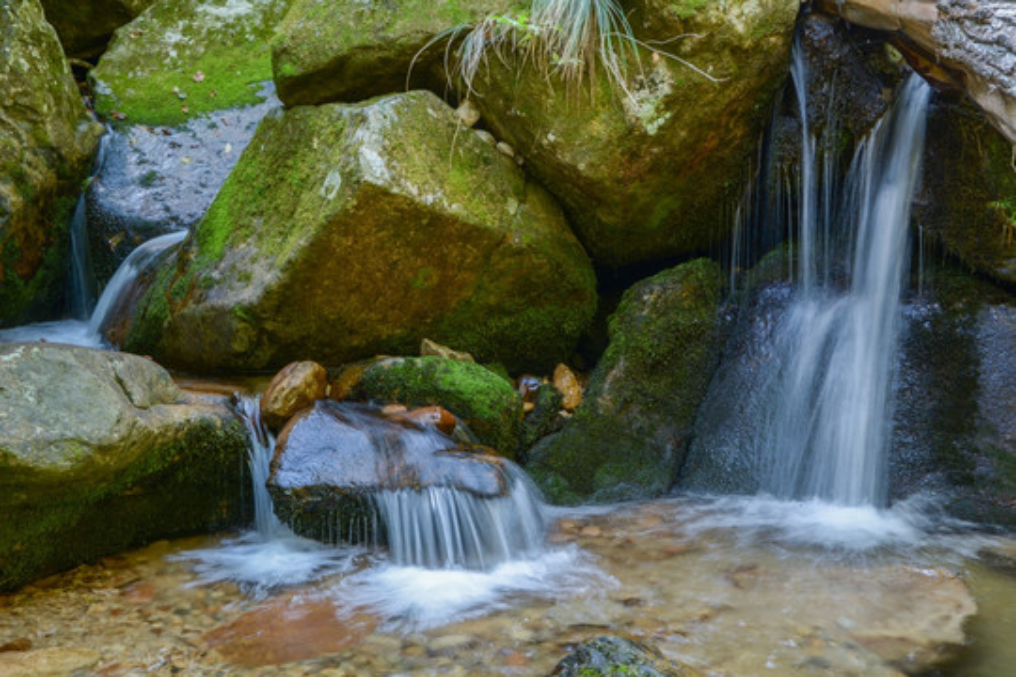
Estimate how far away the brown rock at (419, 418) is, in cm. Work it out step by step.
Endpoints: (391, 410), (456, 428)
Physical size ~ 36.6 cm
Size in pixels = sqrt((456 - 391)**2 + (428 - 410)**2) = 67 px
Focal length ~ 820 px
Distance = focal length * physical size / size in pixels = 820 * 36.6 / 67 = 447.9 cm
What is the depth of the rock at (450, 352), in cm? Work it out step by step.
Endpoints: (419, 349), (474, 357)
Physical size ~ 34.5 cm
Size in pixels = sqrt((474 - 419)**2 + (357 - 349)**2) = 56 px
Distance = focal length * physical size / size in pixels = 820 * 34.5 / 56 = 505.2 cm
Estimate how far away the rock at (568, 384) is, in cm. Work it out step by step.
Endpoints: (558, 364), (577, 408)
Physical size ~ 31.5 cm
Size in pixels = sqrt((577 - 558)**2 + (408 - 364)**2) = 48 px
Distance = focal length * physical size / size in pixels = 820 * 31.5 / 48 = 538.1 cm
